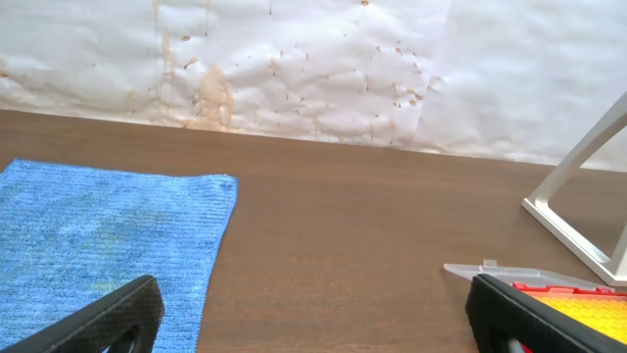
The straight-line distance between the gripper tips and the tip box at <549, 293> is 28 centimetres.
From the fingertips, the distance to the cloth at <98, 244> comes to 31 centimetres.
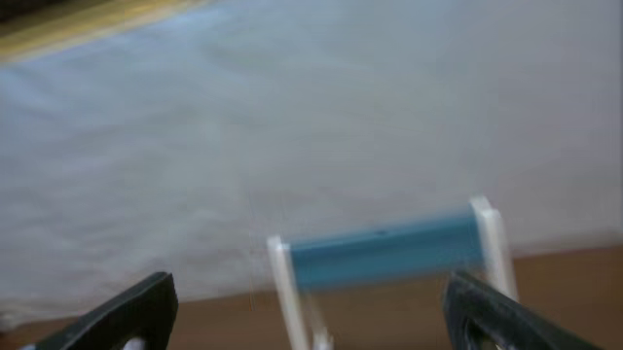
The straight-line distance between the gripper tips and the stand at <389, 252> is 36 centimetres.
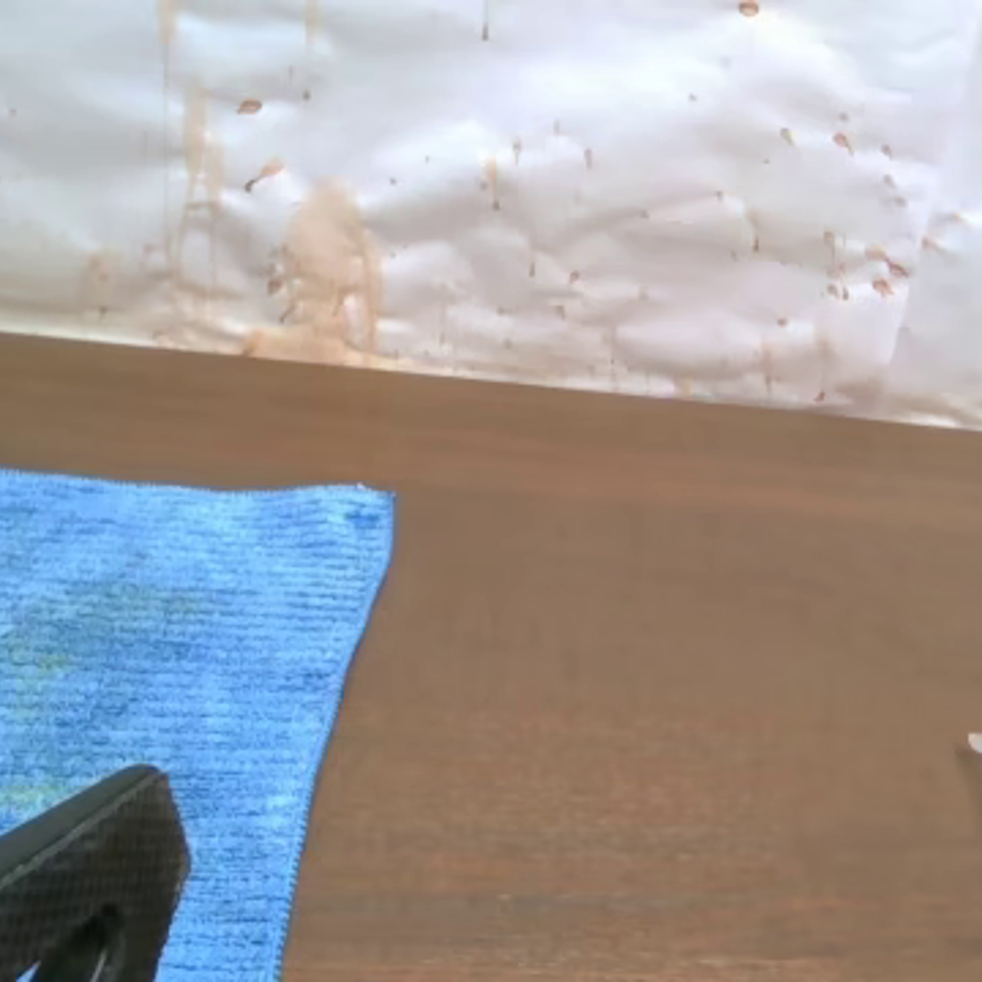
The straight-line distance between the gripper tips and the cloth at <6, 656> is 32 centimetres.
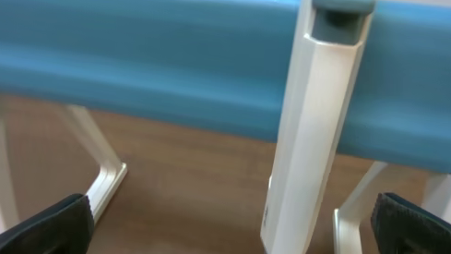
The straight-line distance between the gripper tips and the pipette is 5 centimetres.
